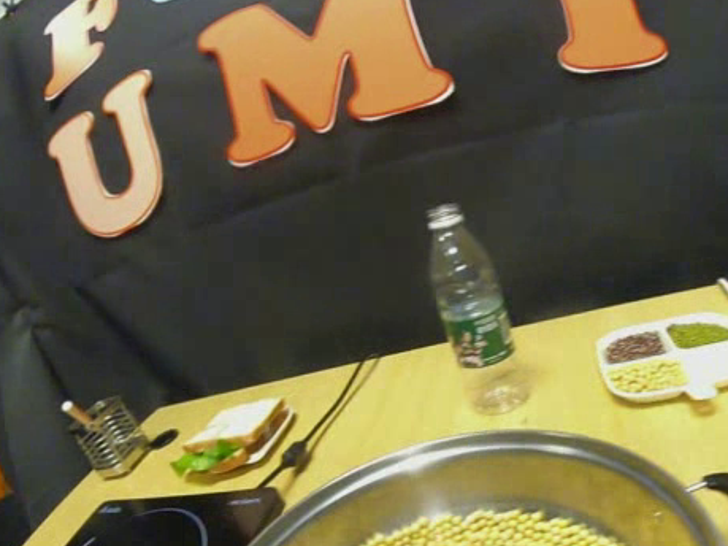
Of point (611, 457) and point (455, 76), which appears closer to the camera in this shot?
point (611, 457)

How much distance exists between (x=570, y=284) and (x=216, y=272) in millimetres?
571

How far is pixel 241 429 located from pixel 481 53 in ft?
2.001

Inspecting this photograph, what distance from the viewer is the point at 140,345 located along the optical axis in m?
0.942

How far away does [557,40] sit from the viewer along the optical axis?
1.974ft

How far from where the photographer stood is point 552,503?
262mm

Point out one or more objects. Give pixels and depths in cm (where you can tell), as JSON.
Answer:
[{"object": "wire holder", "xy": [108, 434]}, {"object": "water bottle", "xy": [475, 313]}, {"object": "steel pot", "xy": [481, 472], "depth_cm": 29.2}, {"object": "plate", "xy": [270, 443], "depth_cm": 53.4}]

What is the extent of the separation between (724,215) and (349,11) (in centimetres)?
64.2

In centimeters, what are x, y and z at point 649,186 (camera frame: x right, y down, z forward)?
(38.9, -15.5, 62.9)

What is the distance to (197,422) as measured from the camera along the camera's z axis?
69.7 cm

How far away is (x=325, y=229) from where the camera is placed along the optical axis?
0.771 metres

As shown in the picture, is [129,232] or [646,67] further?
[129,232]

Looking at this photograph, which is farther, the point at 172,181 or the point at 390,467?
the point at 172,181

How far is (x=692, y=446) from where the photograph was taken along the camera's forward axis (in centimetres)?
29.3

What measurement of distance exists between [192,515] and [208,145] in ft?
1.981

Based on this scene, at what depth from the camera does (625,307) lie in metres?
0.592

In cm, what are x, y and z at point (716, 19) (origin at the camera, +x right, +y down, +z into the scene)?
(44.9, -45.7, 52.1)

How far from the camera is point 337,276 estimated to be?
0.796m
